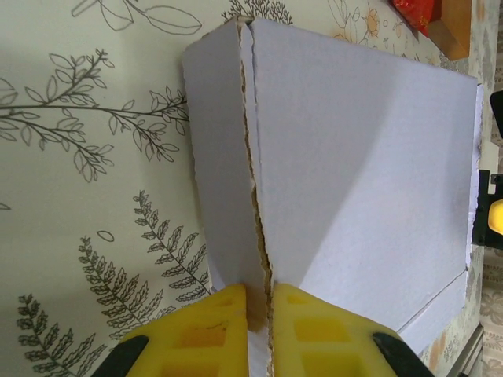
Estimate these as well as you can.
Input: left/right + up/down from the gripper's centerline to the red snack packet at (418, 15)
In cm, please. Say it as you would aloud.
Output: twelve centimetres to the right, nine centimetres up
Input: How far does the hand have to reach forward to get level with the red snack packet at (418, 15)? In cm, please. Say it as you would aloud.
Output: twenty centimetres
Input: What's the z-distance of the paper box at (332, 144) from the camera? In cm, please. Say it as you would aloud.
Output: ten centimetres
Input: up or down in the picture so the gripper points at the paper box at (332, 144)
Output: up
